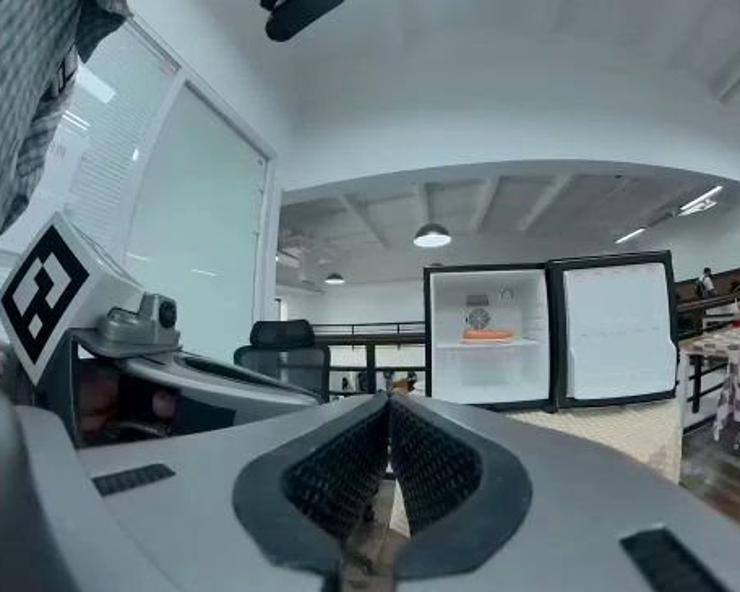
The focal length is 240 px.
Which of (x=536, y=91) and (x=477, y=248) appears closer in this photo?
(x=536, y=91)

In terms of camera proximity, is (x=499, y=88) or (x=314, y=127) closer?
(x=499, y=88)

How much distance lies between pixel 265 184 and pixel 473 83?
1.889m

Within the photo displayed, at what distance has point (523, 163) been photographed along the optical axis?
55.44 inches

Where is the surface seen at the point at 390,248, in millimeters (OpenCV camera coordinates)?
(343, -807, 4129)

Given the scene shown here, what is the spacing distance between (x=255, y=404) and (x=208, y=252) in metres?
1.514

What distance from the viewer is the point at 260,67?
1.385 m

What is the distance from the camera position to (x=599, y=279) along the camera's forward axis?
0.552 m

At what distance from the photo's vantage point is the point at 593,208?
9.806ft

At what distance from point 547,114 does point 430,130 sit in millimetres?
976

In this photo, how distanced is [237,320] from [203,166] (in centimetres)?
95.8

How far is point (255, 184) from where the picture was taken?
1.611 metres

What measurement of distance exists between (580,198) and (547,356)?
3.970m

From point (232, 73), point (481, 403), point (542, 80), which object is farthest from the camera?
point (542, 80)

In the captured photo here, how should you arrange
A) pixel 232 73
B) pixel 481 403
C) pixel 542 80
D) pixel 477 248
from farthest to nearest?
pixel 477 248 > pixel 542 80 > pixel 232 73 > pixel 481 403

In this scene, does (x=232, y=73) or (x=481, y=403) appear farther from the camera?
(x=232, y=73)

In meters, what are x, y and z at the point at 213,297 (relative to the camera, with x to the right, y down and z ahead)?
(-0.924, 0.021, 1.338)

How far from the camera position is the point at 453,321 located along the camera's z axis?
93.2 cm

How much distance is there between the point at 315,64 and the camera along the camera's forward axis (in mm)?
1845

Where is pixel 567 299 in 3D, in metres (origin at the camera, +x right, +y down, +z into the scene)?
(0.583, 0.020, 0.598)

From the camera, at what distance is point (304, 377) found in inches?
52.14

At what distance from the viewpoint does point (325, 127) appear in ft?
6.080

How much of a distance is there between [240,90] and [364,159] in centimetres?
103.1
